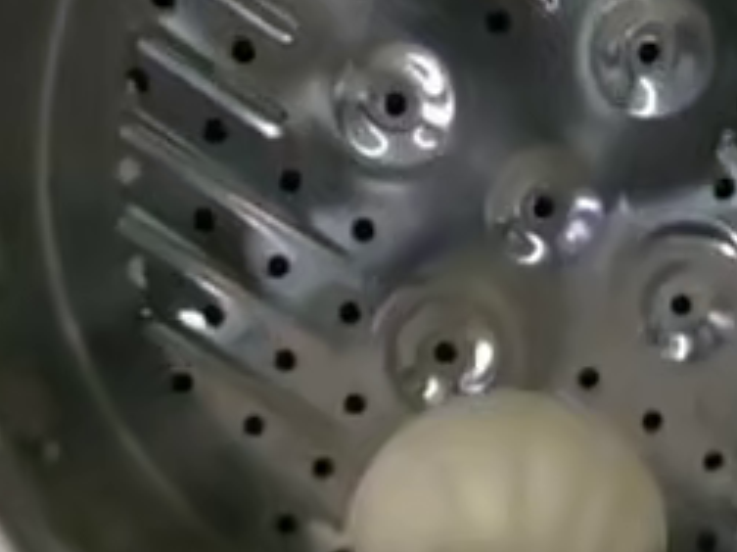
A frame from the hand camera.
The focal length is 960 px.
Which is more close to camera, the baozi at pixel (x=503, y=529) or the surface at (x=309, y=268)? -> The baozi at pixel (x=503, y=529)
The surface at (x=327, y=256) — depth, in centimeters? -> 28.2 centimeters
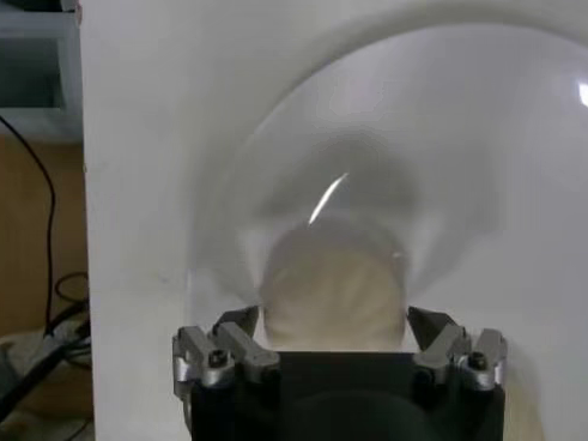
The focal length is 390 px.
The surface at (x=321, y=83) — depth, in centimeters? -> 21.3 centimeters
